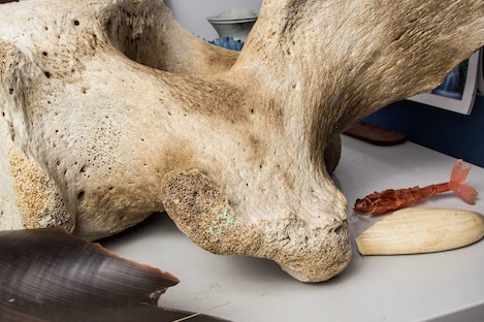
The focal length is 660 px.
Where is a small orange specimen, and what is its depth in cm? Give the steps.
Pixel: (418, 193)
Edge pixels: (355, 207), (465, 182)
Size in the image = √((465 − 355)² + (207 − 182)²) = 113 px
Actual size ≈ 10.0 cm
Distance from the camera = focal length × actual size / size in the image = 660 × 10.0 / 113 = 58.4 cm
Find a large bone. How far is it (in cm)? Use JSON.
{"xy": [220, 115], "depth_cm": 49.2}
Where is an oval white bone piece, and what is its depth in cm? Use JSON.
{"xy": [422, 231], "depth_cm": 51.8}
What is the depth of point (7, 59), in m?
0.461
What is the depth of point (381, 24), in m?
0.542
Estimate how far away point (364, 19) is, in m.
0.539
